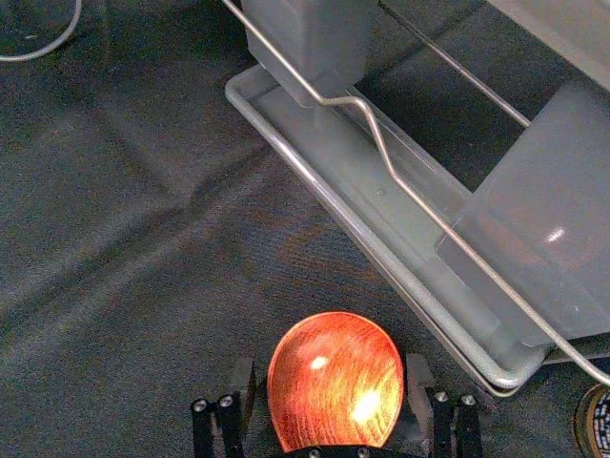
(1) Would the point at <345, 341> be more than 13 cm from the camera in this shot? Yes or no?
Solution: yes
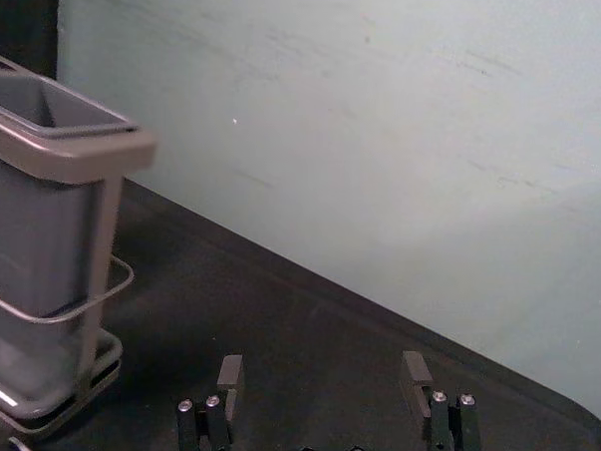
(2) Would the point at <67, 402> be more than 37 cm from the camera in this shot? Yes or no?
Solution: no
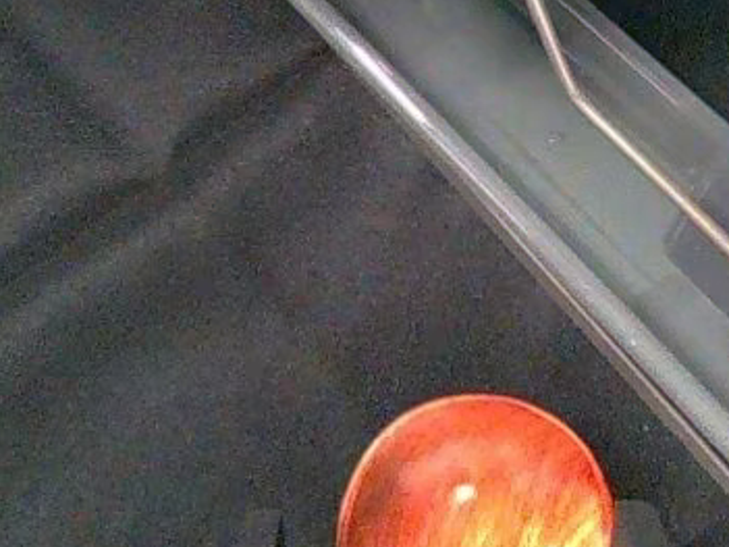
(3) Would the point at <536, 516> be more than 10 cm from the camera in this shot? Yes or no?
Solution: yes
